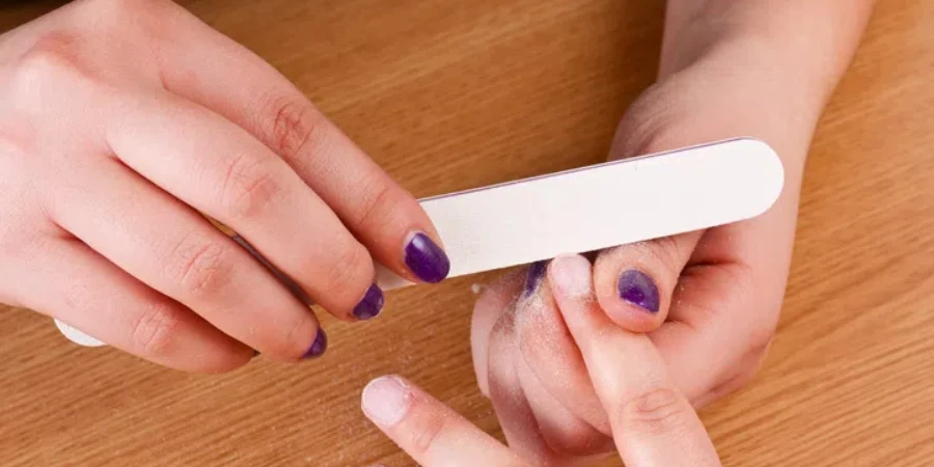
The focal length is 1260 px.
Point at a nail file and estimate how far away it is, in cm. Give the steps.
Pixel: (596, 205)
Endpoints: (61, 325), (777, 169)
Span in the image = sqrt((777 - 61)^2 + (325 - 169)^2) = 733 px
Real span ≈ 17.5 cm
Depth = focal length * real span / span in the image = 1260 * 17.5 / 733 = 30.1 cm
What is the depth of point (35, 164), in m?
0.30
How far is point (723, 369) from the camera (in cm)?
32.1
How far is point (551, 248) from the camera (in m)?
0.30
